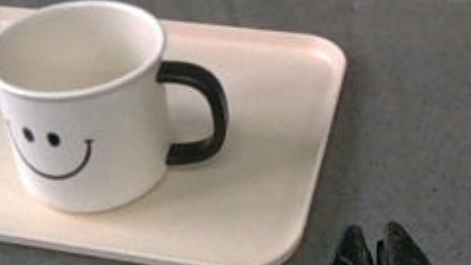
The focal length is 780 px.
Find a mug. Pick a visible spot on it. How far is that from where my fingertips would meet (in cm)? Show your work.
Where the fingertips would meet: pixel (372, 247), depth ~ 10.0 cm
Mug: pixel (77, 71), depth ~ 46.5 cm
Forward = object depth - fingertip depth = 46.5 - 10.0 = 36.5 cm
Right of the fingertips ~ -14.7 cm
Down from the fingertips ~ -2.3 cm
Distance = sqrt(forward**2 + right**2 + down**2) = sqrt(36.5**2 + (-14.7)**2 + (-2.3)**2) = 39.4 cm
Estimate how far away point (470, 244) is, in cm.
41.6
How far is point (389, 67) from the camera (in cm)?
56.5
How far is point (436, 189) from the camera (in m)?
0.454
